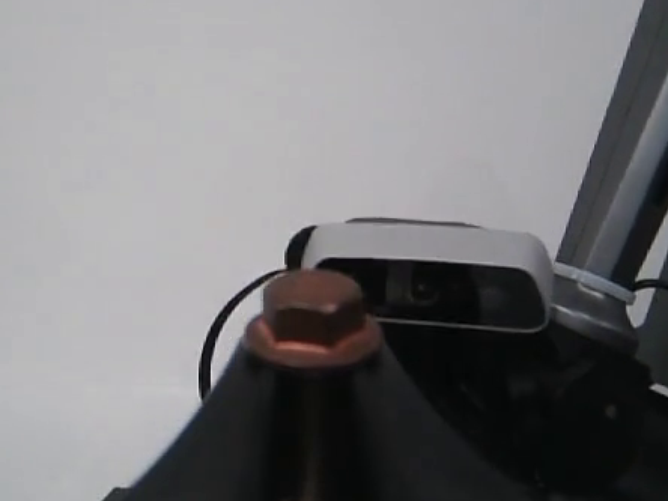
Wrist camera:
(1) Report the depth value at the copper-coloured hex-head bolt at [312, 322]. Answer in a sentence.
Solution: The depth of the copper-coloured hex-head bolt at [312, 322] is 9.7 cm.
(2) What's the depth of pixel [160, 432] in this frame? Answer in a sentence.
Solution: The distance between the lens and pixel [160, 432] is 63.2 cm.
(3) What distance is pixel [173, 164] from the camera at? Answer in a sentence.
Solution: The distance between the lens and pixel [173, 164] is 67.2 cm.
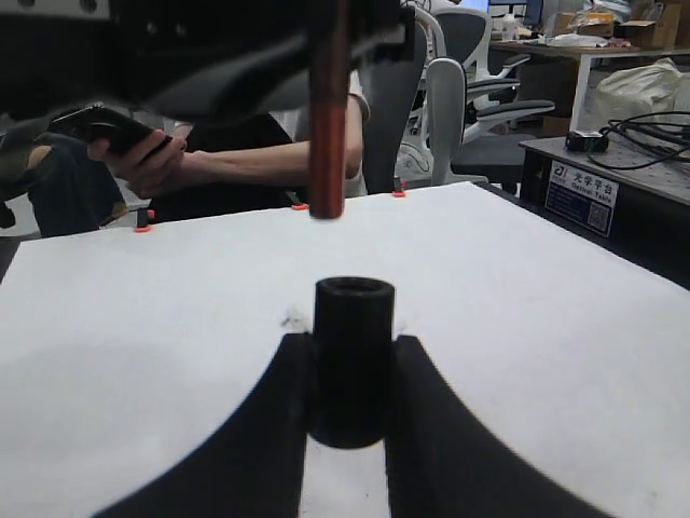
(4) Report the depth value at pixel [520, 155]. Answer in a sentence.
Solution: The depth of pixel [520, 155] is 196.6 cm.
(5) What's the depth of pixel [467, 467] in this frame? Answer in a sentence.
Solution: The distance between the lens and pixel [467, 467] is 7.1 cm.
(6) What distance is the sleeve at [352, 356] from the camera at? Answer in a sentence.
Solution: The distance between the lens and the sleeve at [352, 356] is 10.7 cm.
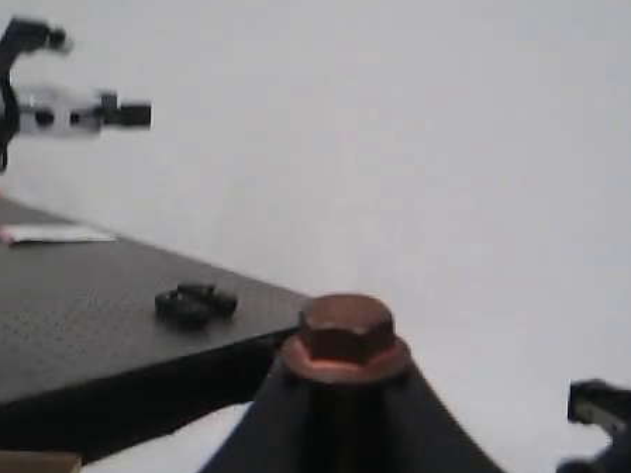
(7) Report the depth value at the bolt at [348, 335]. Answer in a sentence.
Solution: The depth of the bolt at [348, 335] is 9.9 cm.
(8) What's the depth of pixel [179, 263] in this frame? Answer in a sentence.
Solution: The distance between the lens and pixel [179, 263] is 113.9 cm.
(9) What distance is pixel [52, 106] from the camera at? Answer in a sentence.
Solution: The distance between the lens and pixel [52, 106] is 74.2 cm.
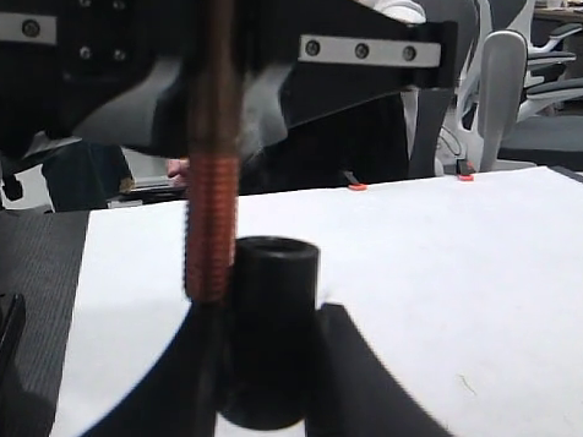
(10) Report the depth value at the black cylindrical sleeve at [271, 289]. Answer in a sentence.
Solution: The depth of the black cylindrical sleeve at [271, 289] is 10.8 cm.
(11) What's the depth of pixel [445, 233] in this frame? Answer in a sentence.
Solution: The distance between the lens and pixel [445, 233] is 62.6 cm.
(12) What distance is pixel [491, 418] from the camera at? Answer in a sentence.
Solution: The distance between the lens and pixel [491, 418] is 37.4 cm.
